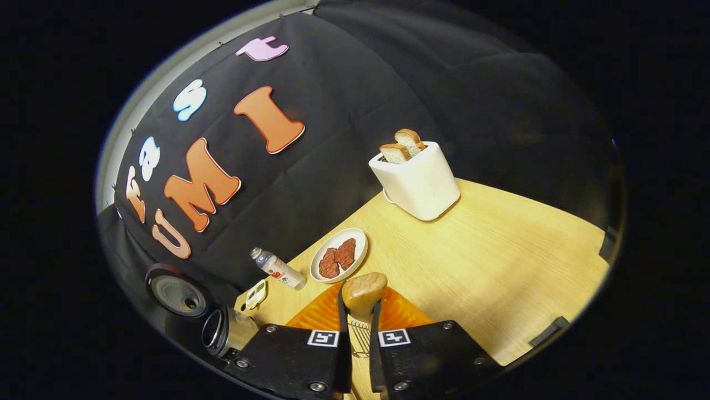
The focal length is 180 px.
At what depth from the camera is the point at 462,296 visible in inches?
7.80

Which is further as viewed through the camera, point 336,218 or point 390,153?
point 336,218

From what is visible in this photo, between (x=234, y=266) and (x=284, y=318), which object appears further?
(x=234, y=266)

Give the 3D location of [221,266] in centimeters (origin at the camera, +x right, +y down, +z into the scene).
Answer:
(-68.8, 36.6, 65.5)

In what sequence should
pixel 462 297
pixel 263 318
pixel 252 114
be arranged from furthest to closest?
1. pixel 252 114
2. pixel 263 318
3. pixel 462 297

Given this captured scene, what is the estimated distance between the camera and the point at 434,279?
26.1 centimetres

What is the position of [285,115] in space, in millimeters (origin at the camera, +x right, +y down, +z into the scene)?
(-249, -352, 525)

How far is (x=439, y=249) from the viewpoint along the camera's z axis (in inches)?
12.20

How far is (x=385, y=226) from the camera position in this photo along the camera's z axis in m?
0.490

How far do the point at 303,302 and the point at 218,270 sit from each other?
630mm

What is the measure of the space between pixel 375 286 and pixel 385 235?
0.361m

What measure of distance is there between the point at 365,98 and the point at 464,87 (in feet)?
1.230

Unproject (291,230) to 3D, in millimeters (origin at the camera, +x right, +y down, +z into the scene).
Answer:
(-263, 127, 683)

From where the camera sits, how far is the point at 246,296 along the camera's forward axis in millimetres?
613

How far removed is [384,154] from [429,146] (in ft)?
0.364

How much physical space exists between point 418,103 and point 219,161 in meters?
0.841

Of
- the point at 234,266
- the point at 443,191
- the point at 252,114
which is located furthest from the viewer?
the point at 234,266

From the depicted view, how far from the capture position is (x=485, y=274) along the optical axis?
0.201 meters

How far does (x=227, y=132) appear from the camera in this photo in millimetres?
480

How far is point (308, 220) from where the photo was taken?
0.687 metres

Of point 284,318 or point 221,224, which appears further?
point 221,224

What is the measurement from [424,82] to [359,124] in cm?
33.3

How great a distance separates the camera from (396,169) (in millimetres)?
336
